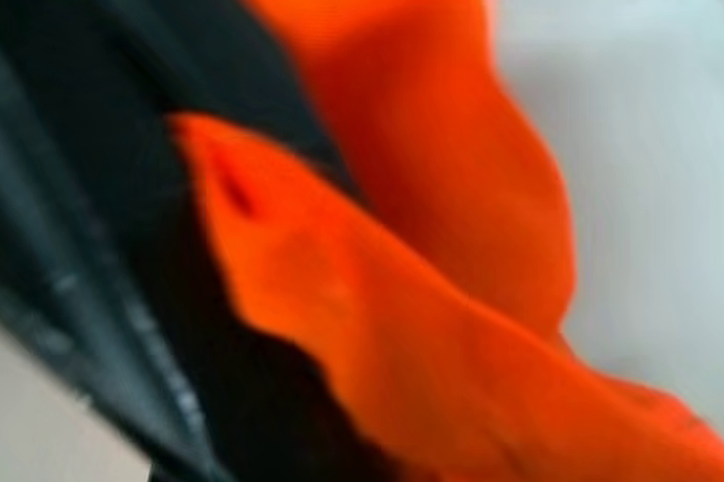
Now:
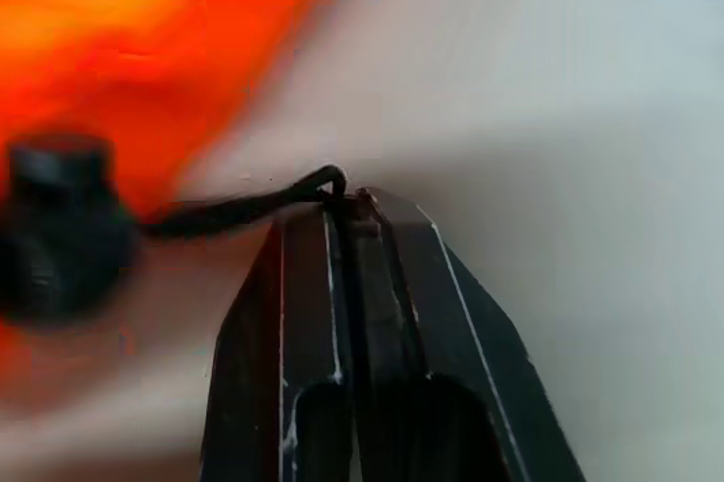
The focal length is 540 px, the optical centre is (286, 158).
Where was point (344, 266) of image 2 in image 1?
on the gripper
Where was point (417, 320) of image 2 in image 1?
on the gripper
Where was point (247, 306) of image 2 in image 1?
on the gripper
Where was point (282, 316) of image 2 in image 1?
on the gripper
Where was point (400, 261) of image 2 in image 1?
on the gripper
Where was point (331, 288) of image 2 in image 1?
on the gripper
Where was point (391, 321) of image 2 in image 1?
on the gripper
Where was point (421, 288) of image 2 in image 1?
on the gripper
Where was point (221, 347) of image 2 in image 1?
on the gripper
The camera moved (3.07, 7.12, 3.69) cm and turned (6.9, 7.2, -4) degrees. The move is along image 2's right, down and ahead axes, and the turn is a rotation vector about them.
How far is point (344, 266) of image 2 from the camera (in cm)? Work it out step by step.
Match in image 1: it moves with the camera, so can't triangulate
Depth by eye ~ 7.0 cm
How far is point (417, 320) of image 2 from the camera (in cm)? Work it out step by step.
Match in image 1: it moves with the camera, so can't triangulate
Depth by eye ~ 6.0 cm
